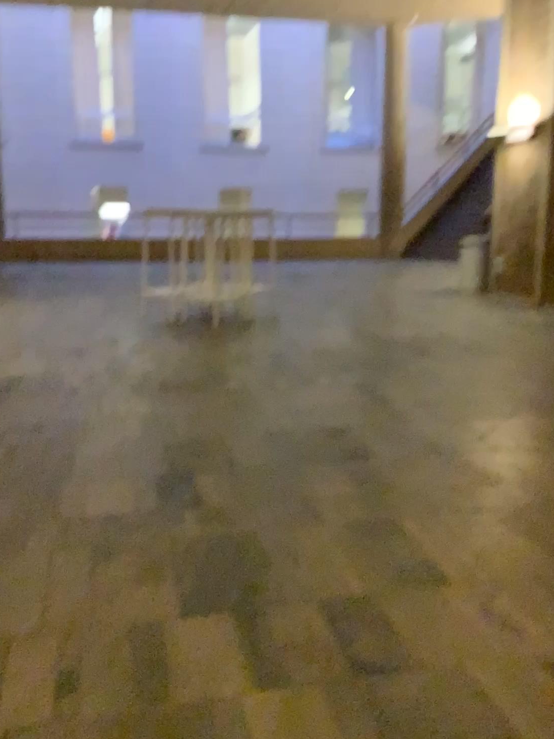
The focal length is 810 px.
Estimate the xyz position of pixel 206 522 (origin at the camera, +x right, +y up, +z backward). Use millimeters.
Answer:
(-302, -653, -3495)

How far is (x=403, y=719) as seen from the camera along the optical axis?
2.15 m

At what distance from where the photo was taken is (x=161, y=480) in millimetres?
3998

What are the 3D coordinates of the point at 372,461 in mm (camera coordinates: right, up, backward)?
(503, -485, -4272)

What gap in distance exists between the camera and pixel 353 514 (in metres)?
3.57

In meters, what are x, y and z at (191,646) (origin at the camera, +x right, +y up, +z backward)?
(-0.26, -0.85, -2.52)

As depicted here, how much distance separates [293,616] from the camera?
269 cm

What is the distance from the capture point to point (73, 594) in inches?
113

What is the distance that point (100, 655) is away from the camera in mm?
2477

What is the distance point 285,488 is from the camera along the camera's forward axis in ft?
12.8

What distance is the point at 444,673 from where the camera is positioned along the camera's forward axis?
2362mm

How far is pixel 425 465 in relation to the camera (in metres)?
4.21
